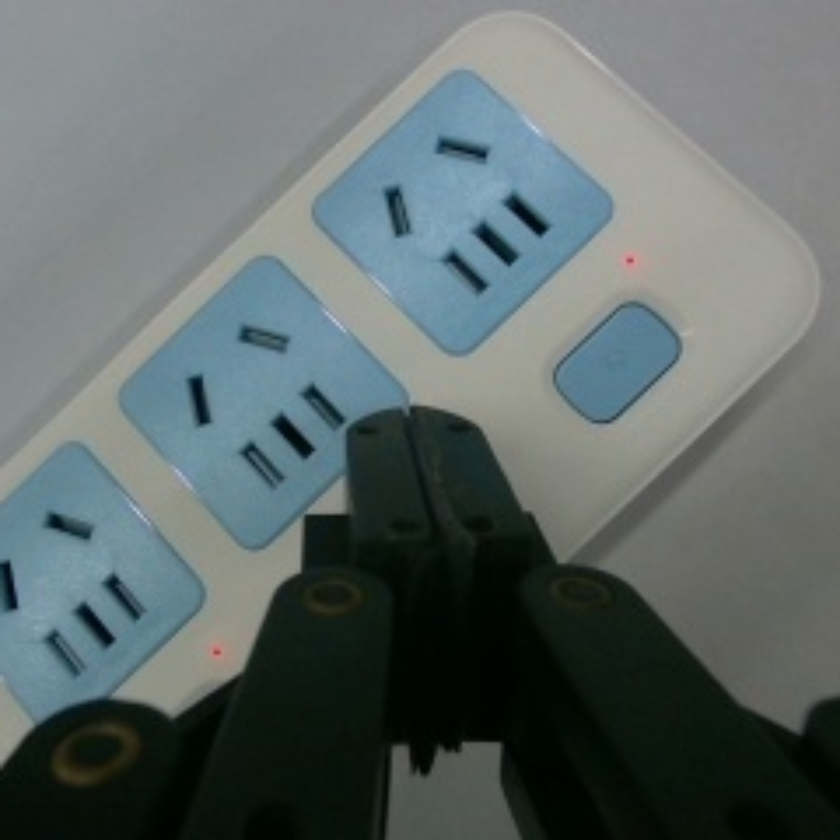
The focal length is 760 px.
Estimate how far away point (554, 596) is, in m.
0.068
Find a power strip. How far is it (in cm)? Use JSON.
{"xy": [519, 271], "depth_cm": 11.5}
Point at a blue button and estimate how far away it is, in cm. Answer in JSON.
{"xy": [628, 355], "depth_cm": 11.1}
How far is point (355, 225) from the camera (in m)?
0.119
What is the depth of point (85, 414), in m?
0.121
